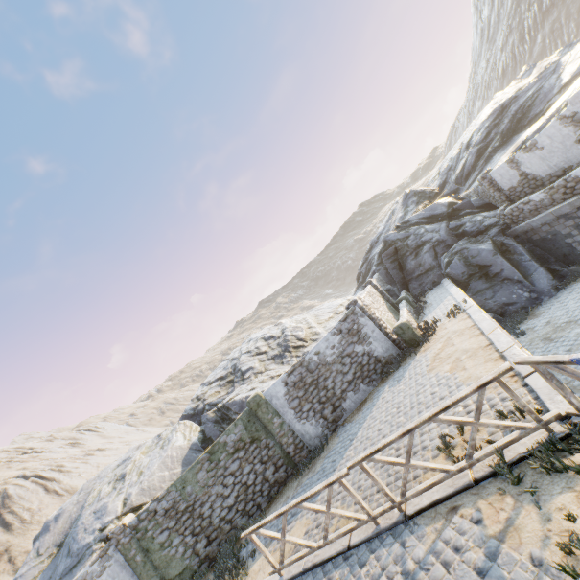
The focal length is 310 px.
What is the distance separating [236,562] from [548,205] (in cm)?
1883

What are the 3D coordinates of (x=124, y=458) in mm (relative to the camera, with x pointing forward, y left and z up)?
(17545, 9514, -9670)

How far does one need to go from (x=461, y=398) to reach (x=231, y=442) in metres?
9.36

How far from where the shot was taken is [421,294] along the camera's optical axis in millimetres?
20511

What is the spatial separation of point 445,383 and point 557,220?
1158 cm

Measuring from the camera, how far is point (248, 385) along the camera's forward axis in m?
16.4

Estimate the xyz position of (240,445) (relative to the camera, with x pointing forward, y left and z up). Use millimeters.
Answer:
(11798, 1921, -5961)

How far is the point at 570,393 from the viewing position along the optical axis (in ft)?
14.5

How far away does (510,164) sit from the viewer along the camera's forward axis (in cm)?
1547

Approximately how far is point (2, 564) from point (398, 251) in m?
40.4

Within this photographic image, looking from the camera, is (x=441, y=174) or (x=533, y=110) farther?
(x=441, y=174)

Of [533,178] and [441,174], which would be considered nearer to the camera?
[533,178]

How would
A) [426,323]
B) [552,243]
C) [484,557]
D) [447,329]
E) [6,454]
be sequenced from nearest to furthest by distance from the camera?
[484,557] → [447,329] → [426,323] → [552,243] → [6,454]

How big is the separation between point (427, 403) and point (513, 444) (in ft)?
11.2

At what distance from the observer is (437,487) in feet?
18.3

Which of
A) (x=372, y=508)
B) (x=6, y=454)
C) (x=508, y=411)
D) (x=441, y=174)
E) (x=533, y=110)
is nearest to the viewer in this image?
(x=508, y=411)

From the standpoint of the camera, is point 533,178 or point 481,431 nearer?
point 481,431

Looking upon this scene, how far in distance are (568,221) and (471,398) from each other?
1218 centimetres

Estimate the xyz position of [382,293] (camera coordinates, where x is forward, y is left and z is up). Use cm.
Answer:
(1909, -569, -24)

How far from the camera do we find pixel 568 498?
387 centimetres

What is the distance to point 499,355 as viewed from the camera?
25.1 ft

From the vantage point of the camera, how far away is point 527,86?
24361mm

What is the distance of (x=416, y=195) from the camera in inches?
1103
